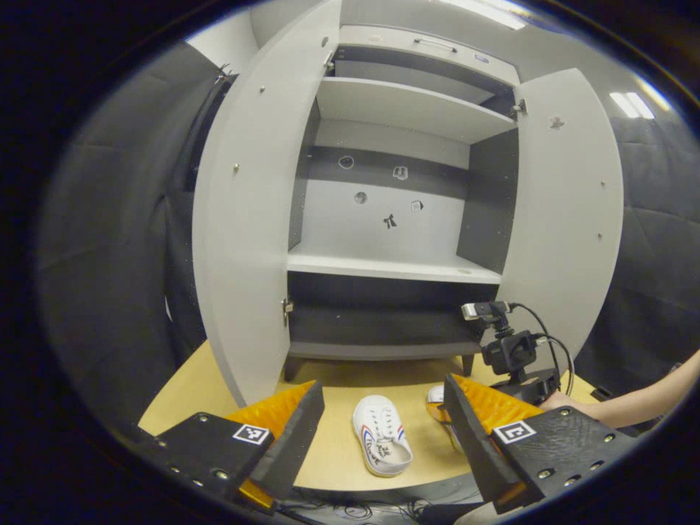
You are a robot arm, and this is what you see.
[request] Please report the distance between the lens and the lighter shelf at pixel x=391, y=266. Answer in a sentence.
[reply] From the lens, the lighter shelf at pixel x=391, y=266 is about 17.3in away.
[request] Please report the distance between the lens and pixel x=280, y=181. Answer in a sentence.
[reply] From the lens, pixel x=280, y=181 is about 12.0in away.
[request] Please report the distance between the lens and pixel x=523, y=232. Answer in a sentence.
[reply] From the lens, pixel x=523, y=232 is about 14.6in away.
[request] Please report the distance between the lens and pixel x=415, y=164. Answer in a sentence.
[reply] From the lens, pixel x=415, y=164 is about 22.1in away.
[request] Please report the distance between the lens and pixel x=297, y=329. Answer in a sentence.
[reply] From the lens, pixel x=297, y=329 is about 20.7in away.
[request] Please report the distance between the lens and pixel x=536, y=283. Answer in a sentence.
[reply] From the lens, pixel x=536, y=283 is about 13.4in away.
